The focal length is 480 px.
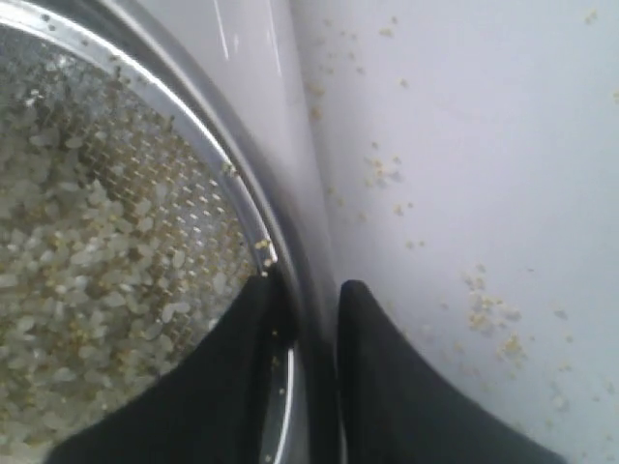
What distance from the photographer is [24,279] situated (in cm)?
12.9

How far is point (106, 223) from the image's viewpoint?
133mm

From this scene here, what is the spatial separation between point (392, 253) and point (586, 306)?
5.8 cm

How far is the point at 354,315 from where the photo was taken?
11.3cm

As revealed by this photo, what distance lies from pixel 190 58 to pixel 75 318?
0.258ft

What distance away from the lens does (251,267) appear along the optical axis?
0.135 meters

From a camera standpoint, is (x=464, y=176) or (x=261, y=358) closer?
(x=261, y=358)

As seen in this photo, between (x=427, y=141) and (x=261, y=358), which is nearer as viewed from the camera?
(x=261, y=358)

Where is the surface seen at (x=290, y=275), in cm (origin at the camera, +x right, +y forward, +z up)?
(-0.5, 13.3, -1.8)

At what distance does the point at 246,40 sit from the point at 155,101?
3.1 cm

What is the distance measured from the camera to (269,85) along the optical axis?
137mm

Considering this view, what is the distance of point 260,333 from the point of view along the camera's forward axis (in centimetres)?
10.7

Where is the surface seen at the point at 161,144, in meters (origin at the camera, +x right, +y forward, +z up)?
(-0.042, 0.135, 0.019)

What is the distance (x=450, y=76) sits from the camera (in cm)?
13.7

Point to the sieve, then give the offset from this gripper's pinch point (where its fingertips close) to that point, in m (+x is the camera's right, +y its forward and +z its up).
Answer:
(192,188), offset (-0.032, 0.015, 0.038)

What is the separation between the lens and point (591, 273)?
13.8 centimetres

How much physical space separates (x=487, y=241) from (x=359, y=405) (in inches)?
2.44
